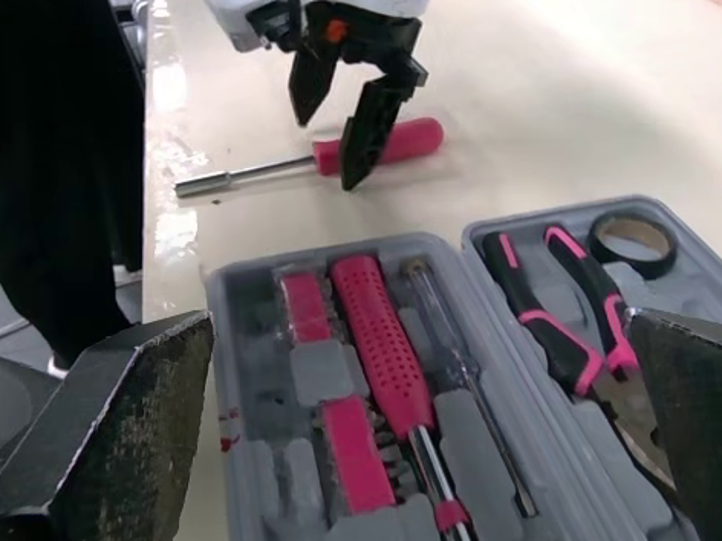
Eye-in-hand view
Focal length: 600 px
* **measured depth of the point at x=716, y=450:** 75 mm
* **camera-to-point at x=381, y=436 distance:** 228 mm
* **closer to camera (the point at x=198, y=344 vs the point at x=438, y=239):** the point at x=198, y=344
